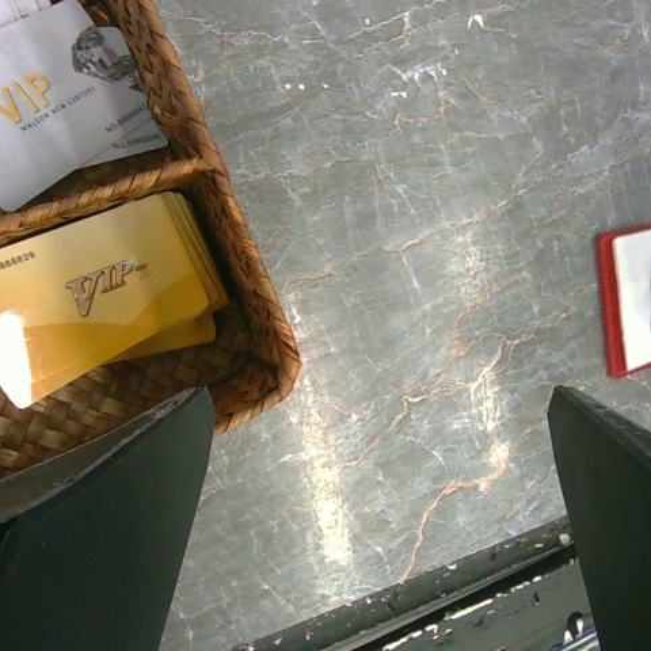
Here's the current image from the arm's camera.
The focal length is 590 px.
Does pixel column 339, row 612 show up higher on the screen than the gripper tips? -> No
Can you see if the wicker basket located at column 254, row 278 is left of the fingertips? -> Yes
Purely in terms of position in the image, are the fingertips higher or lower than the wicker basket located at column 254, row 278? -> Lower
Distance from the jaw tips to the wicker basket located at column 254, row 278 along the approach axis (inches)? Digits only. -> 3.2
